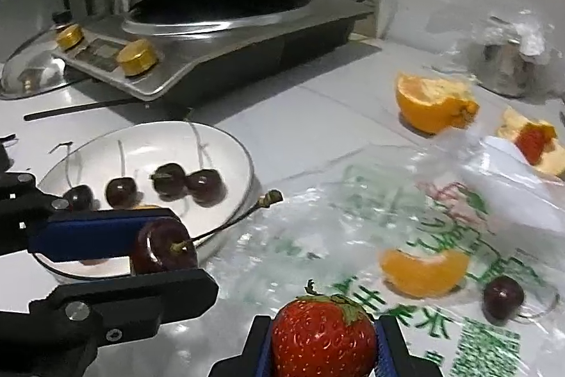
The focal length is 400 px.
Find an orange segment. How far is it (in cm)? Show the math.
Location: (423, 270)
Edge pixels: (424, 256), (424, 299)
Size in pixels = 299 - 256 = 43 px
Actual size ≈ 2.8 cm
Distance from the camera = focal length · actual size / size in pixels = 400 · 2.8 / 43 = 26.0 cm
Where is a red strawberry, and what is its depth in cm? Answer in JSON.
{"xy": [321, 360], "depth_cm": 10.0}
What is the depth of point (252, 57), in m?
0.418
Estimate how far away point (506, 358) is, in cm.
21.5
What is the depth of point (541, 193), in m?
0.210
